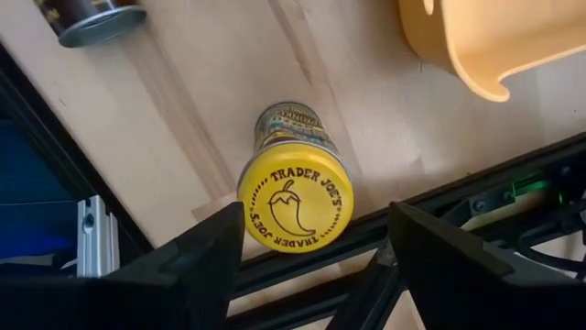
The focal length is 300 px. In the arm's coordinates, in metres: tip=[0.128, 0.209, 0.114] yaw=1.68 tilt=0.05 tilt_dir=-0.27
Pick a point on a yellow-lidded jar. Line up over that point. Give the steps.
Yellow-lidded jar: at (295, 198)
Going straight down, the gripper lands at: (319, 206)
Error right in the image ≈ -0.009 m
Error up in the image ≈ 0.003 m
Image right, in the arm's axes = (cos(yaw), sin(yaw)) = (cos(1.68), sin(1.68)) = (-0.109, 0.994)
Image up, in the arm's axes = (-sin(yaw), cos(yaw)) = (-0.994, -0.109)
Move = error right × image right + error up × image up = -0.009 × (-0.109, 0.994) + 0.003 × (-0.994, -0.109) = (-0.002, -0.009) m
New position = tip + move = (0.128, 0.209) + (-0.002, -0.009) = (0.126, 0.200) m
Distance to move = √((-0.002)² + (-0.009)²) = 0.009 m
Lined up before the move (within 0.02 m)? 0.009 < 0.02, so yes
